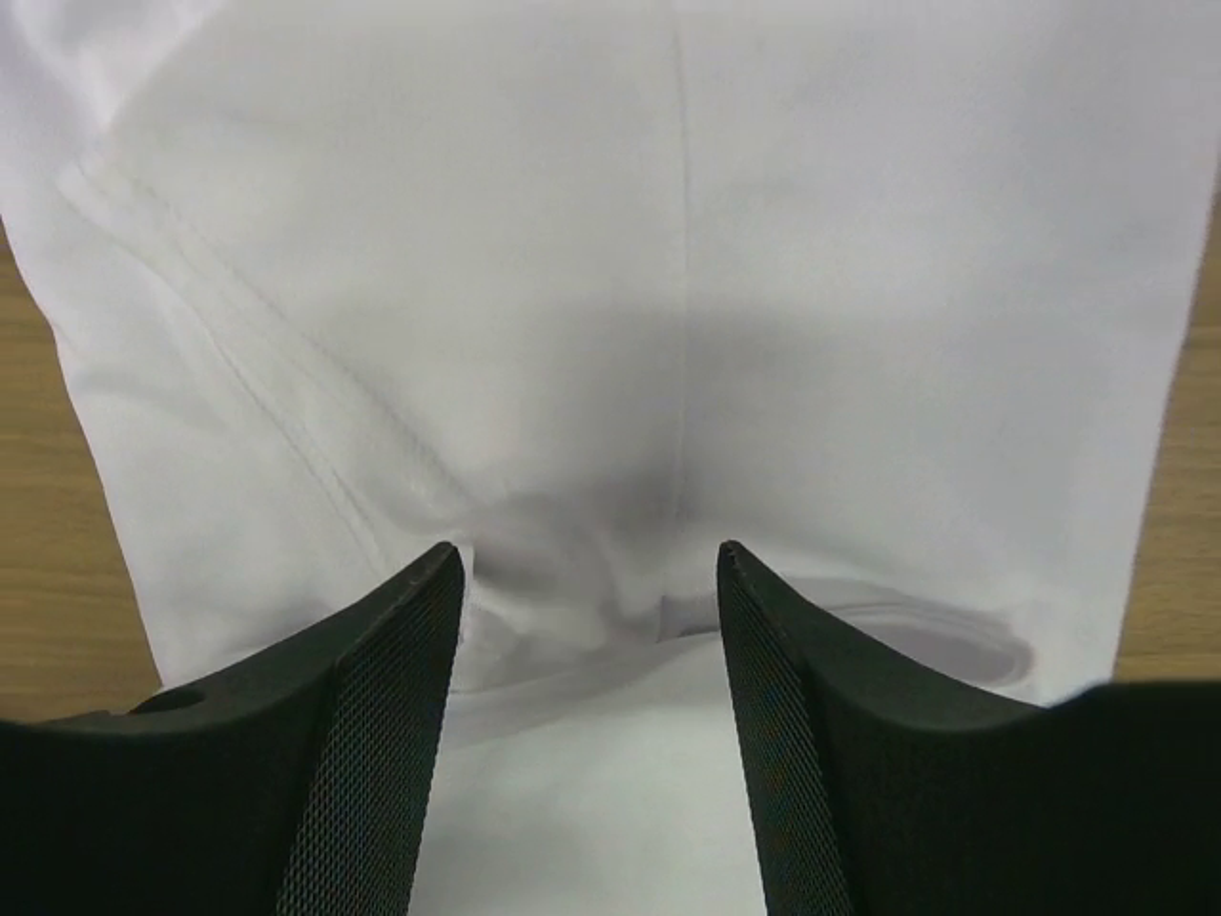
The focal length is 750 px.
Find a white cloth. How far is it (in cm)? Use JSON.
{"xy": [582, 291], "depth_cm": 16.1}
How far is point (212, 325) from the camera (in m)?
0.178
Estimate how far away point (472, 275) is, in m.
0.164
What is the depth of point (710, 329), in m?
0.160
